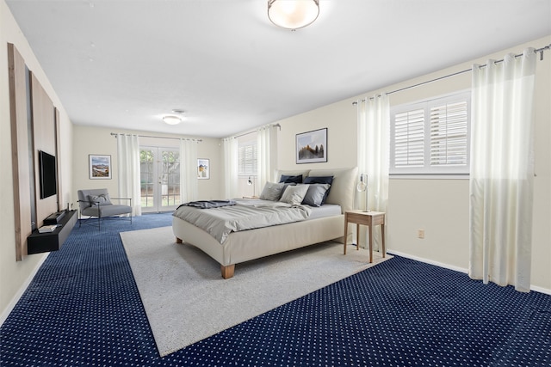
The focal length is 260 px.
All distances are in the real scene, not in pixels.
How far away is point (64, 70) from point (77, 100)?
1443 mm

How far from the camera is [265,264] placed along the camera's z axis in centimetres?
317

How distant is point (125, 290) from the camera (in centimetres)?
245

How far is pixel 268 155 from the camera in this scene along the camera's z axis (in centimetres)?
598

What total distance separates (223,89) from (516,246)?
155 inches

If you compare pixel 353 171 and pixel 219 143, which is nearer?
pixel 353 171

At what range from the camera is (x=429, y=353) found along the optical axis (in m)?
1.59

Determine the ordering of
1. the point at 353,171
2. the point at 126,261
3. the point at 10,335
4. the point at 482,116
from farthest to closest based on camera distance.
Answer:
the point at 353,171 → the point at 126,261 → the point at 482,116 → the point at 10,335

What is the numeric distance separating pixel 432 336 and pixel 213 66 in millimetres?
3301

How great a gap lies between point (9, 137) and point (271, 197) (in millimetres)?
3234

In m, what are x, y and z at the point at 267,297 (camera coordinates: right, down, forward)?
(-0.07, 1.04, 2.32)

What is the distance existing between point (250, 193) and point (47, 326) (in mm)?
5289

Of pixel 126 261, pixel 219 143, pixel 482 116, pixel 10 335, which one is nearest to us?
pixel 10 335

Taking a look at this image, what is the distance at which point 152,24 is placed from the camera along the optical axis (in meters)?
2.19

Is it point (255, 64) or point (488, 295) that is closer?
point (488, 295)

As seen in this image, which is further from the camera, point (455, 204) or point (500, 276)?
point (455, 204)

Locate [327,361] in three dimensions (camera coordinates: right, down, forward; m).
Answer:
(0.31, 1.06, 1.52)

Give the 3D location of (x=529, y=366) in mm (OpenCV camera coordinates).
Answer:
(1478, 1069, 1492)

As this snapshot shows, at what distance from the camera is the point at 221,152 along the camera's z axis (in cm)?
844

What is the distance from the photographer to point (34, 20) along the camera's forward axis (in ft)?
7.07

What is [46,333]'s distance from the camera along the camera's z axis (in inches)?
69.7

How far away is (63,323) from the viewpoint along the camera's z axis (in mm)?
1881

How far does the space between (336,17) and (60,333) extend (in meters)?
3.12
